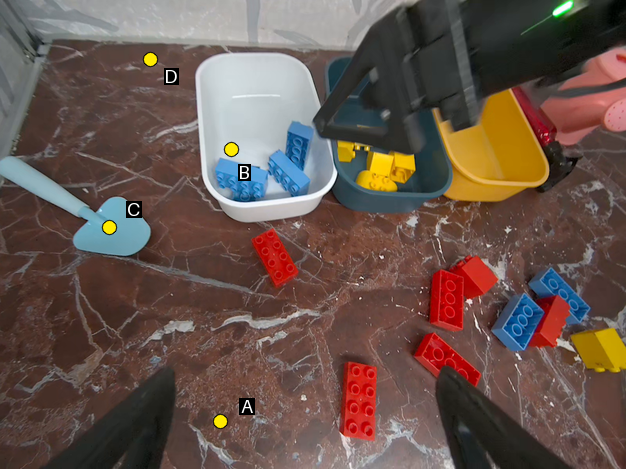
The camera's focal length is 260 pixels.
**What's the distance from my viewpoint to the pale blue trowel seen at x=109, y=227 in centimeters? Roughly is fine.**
about 32 centimeters

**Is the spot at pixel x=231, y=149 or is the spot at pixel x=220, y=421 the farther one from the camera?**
the spot at pixel x=231, y=149

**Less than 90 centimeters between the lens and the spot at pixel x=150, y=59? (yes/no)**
yes

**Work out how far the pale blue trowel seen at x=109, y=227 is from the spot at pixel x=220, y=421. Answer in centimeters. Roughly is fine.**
about 25 centimeters

